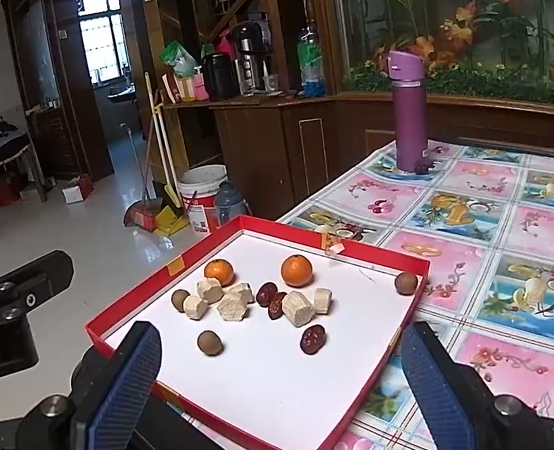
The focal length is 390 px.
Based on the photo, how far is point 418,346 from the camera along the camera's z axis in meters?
0.107

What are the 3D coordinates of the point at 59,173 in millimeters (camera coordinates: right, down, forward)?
(-2352, -553, 3727)

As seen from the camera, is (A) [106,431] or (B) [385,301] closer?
(A) [106,431]

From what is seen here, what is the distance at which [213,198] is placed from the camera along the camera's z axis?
2019 mm

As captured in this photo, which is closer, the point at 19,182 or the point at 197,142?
the point at 197,142

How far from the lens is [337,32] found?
152.3 cm

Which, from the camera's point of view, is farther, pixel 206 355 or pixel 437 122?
pixel 437 122

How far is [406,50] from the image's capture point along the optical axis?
1.391 m

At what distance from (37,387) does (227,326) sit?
1.360 meters

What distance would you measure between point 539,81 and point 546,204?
0.986 meters

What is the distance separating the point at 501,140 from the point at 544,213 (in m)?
0.931

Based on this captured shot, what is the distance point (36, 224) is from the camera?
2.797m

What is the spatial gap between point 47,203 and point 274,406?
3.645 metres

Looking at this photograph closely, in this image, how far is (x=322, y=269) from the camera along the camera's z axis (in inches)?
17.52

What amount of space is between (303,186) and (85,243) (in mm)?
1500

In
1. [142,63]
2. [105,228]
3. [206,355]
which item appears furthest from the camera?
[105,228]

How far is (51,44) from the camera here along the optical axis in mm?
3013

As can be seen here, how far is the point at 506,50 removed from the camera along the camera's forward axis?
1.173 metres

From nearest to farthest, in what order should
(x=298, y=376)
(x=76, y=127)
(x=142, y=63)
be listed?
(x=298, y=376) < (x=142, y=63) < (x=76, y=127)

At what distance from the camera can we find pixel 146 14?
76.68 inches

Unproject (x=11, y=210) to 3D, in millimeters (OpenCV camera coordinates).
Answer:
(-2646, -136, 3246)

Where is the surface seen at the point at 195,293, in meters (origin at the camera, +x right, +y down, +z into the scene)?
(-0.091, 0.077, 0.424)

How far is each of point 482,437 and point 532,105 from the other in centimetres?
146.3
